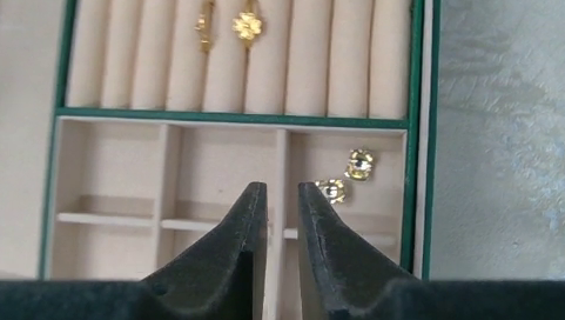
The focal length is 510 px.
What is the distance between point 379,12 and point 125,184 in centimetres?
12.8

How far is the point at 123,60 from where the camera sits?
0.213 m

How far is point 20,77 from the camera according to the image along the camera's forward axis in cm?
23.9

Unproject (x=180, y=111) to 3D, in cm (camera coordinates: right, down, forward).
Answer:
(-4.0, -1.9, 20.2)

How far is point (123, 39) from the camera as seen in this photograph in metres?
0.214

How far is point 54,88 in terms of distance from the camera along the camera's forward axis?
21.5cm

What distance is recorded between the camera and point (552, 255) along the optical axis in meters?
0.225

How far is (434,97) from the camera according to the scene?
18.3 cm

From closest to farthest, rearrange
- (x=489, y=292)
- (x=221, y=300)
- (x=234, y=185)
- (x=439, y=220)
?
(x=489, y=292), (x=221, y=300), (x=234, y=185), (x=439, y=220)

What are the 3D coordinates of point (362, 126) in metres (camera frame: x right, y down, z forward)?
(0.029, -0.012, 0.186)

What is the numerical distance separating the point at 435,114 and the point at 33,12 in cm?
18.9

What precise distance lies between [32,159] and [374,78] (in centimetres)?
15.9

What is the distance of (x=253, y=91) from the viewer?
20.0 centimetres

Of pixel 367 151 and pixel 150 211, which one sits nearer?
pixel 367 151

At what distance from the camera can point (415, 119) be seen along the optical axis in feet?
0.600

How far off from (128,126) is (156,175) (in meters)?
0.031

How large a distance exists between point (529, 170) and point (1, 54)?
25.2 centimetres

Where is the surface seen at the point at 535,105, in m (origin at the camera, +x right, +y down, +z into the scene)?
(0.115, -0.025, 0.229)

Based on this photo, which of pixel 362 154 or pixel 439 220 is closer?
pixel 362 154

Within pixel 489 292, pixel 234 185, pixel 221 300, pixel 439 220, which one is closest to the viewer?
pixel 489 292

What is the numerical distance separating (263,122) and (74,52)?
9.0 cm

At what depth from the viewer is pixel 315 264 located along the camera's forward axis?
0.088 m

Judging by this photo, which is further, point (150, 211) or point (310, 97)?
point (150, 211)
